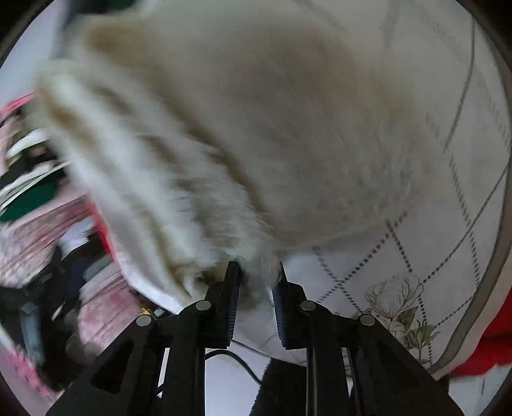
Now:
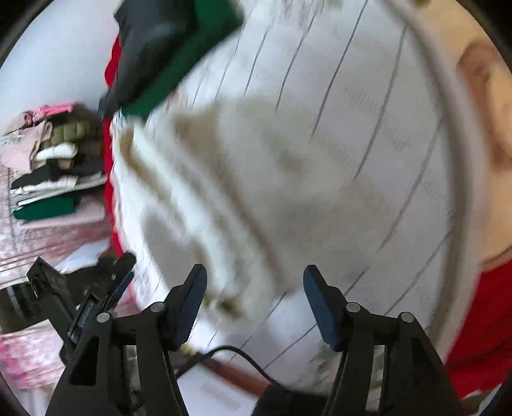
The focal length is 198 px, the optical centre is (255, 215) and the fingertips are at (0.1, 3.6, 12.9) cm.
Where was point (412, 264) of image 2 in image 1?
[461, 209]
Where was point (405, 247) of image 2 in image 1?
[453, 187]
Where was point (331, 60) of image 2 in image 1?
out of view
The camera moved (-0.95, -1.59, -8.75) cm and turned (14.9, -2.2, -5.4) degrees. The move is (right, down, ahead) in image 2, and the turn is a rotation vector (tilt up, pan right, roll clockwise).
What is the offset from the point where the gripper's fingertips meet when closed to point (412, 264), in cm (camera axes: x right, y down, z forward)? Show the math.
Match in image 1: (461, 209)
Lens distortion: too large to triangulate
Estimated depth ≈ 16.0 cm
Right of the camera ≈ 17.1 cm
Down from the camera ≈ 5.3 cm
Offset = (right, down, depth) - fingertips = (17.1, 5.3, 16.0) - (0.1, 3.6, 12.9) = (17.0, 1.7, 3.1) cm
If I closed now, would that point be between the fingertips? no
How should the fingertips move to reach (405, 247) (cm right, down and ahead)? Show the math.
Match in image 1: (453, 187)
Lens distortion: too large to triangulate
Estimated depth ≈ 16.4 cm
Right of the camera ≈ 16.1 cm
Down from the camera ≈ 3.5 cm
Offset = (right, down, depth) - fingertips = (16.1, 3.5, 16.4) - (0.1, 3.6, 12.9) = (16.0, -0.1, 3.5) cm
If I closed now, would that point be between the fingertips? no
